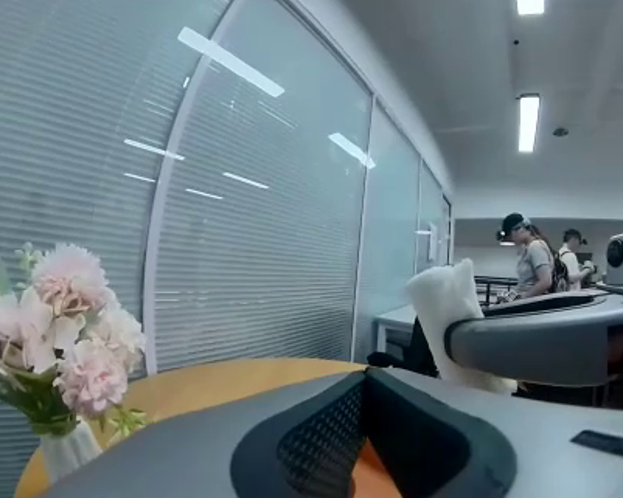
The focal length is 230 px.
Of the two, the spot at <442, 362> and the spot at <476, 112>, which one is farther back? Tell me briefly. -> The farther one is the spot at <476, 112>.
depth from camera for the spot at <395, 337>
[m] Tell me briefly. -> I'd say 1.69 metres.
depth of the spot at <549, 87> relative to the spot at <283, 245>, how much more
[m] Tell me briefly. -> About 0.77 metres further away.
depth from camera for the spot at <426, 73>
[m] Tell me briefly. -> I'd say 2.47 metres.
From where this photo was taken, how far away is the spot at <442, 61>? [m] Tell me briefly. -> 2.20 metres.
